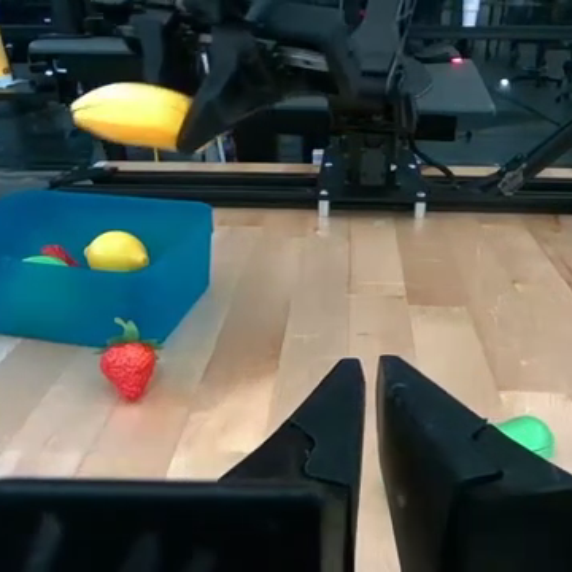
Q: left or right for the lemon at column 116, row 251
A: Relative to the end effector, the lemon at column 116, row 251 falls on the left.
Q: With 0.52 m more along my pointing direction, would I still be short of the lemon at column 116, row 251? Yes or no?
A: No.
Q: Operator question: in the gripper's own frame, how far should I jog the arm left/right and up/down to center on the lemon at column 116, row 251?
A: In the gripper's own frame, pointing the fingers straight at the lemon at column 116, row 251 calls for a shift of 0.174 m left and 0.053 m down.
